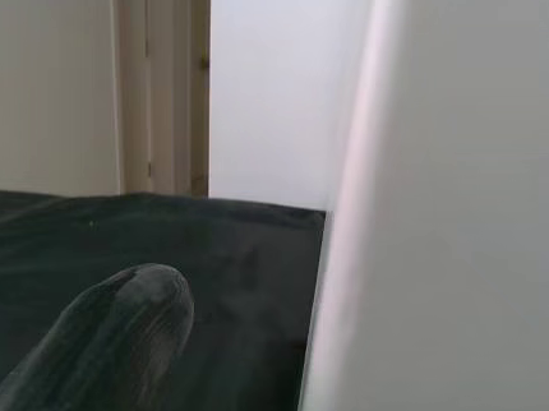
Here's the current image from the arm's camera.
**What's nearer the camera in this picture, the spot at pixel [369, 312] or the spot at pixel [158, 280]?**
the spot at pixel [369, 312]

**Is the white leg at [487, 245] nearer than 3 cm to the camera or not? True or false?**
false

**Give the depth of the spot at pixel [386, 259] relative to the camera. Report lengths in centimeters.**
6.1 cm

